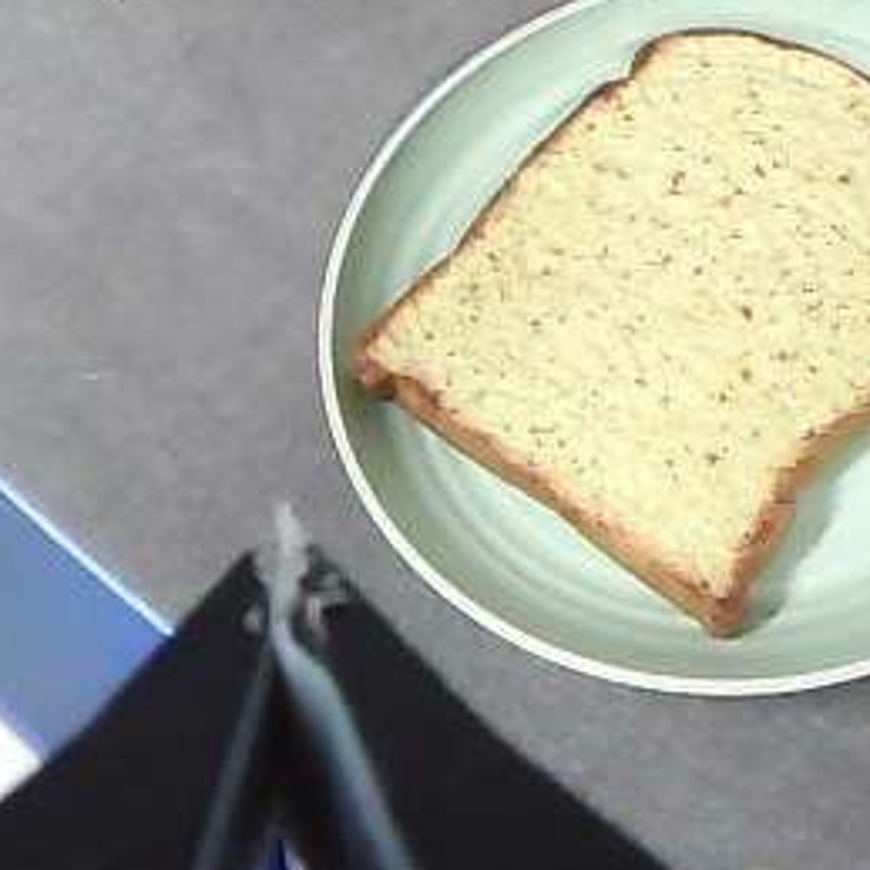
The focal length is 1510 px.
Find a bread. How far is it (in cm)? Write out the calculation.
Pixel: (710, 277)
Edges: (537, 499), (844, 66)
Span in pixels = sqrt((844 - 537)**2 + (499 - 66)**2) = 531 px
Actual span ~ 14.1 cm
Distance from the camera = focal length * actual span / span in pixels = 1510 * 14.1 / 531 = 40.1 cm
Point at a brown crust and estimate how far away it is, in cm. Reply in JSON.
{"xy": [717, 613], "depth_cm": 34.7}
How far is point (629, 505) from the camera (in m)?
0.361
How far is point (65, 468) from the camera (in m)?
0.440
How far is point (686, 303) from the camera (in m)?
0.379
